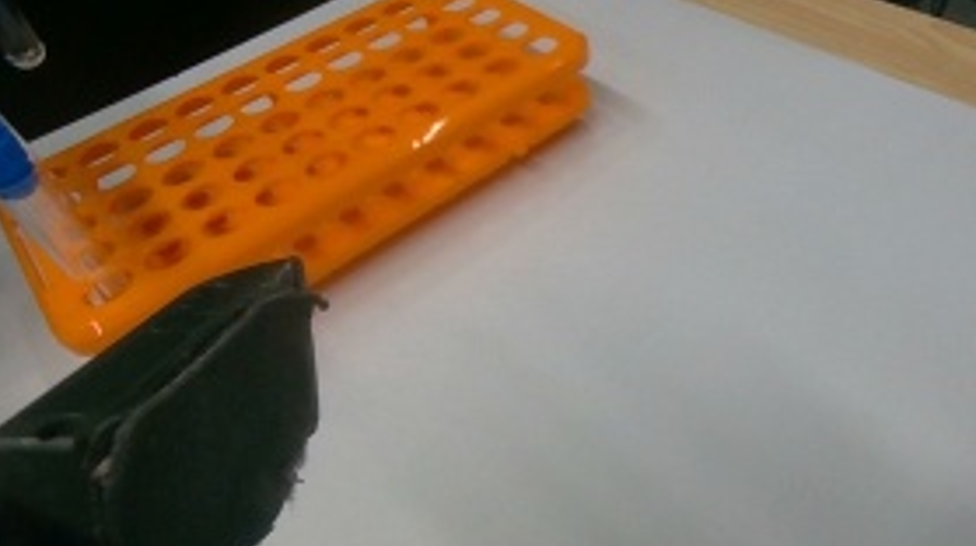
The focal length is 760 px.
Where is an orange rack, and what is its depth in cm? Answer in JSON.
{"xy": [292, 159], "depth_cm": 31.3}
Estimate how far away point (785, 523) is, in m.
0.233
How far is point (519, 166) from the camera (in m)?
0.369
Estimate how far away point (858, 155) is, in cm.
34.6
